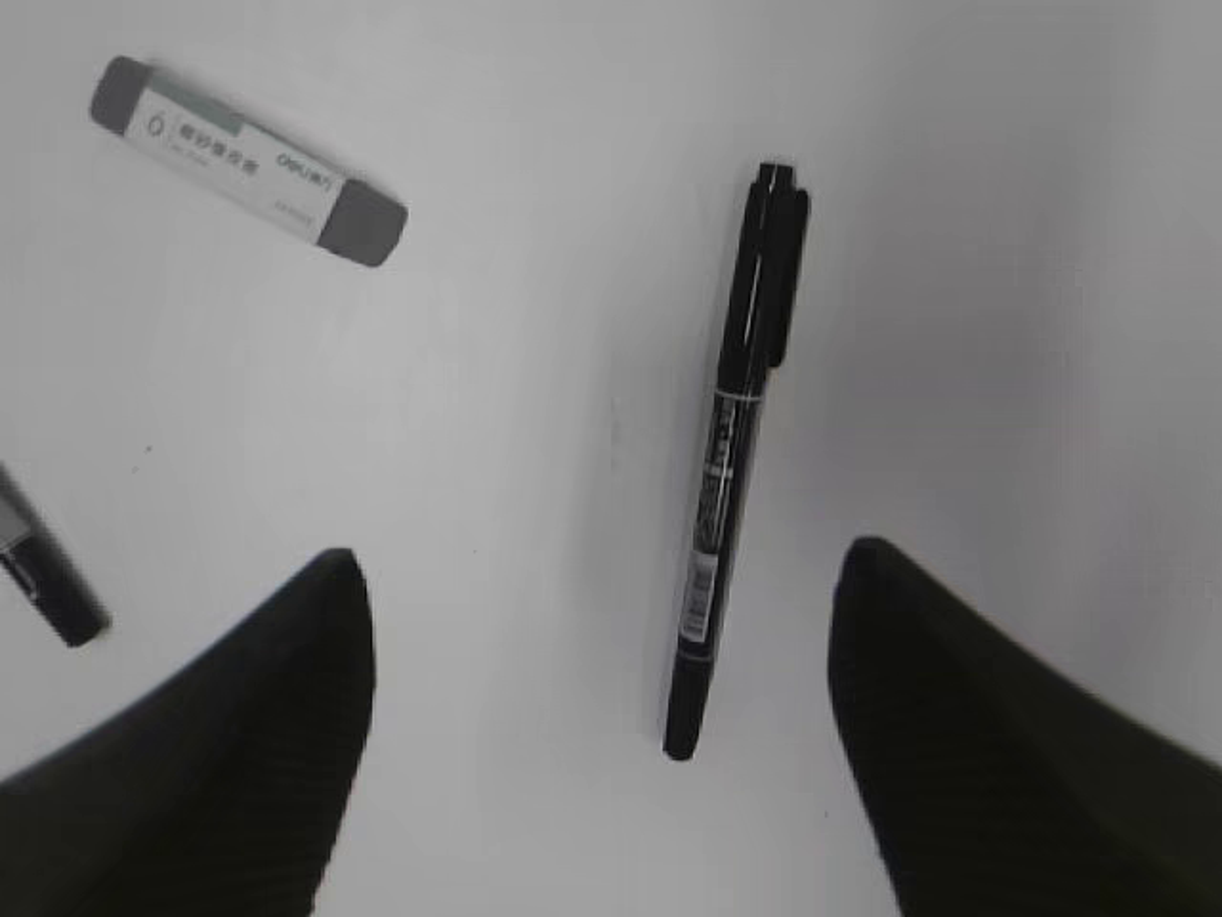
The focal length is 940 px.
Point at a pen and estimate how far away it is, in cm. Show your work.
Position in the image: (753, 344)
Endpoints: (681, 758), (785, 167)
Apparent size = √((785 − 681)² + (758 − 167)²) = 600 px
Real size ≈ 13.8 cm
Depth = focal length × real size / apparent size = 940 × 13.8 / 600 = 21.6 cm
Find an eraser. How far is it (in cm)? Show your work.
Position in the image: (184, 128)
Endpoints: (229, 196), (266, 131)
Apparent size = √((266 − 229)² + (196 − 131)²) = 75 px
Real size ≈ 1.5 cm
Depth = focal length × real size / apparent size = 940 × 1.5 / 75 = 18.8 cm
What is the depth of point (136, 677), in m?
0.227
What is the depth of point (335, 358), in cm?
21.0
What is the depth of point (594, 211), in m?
0.203
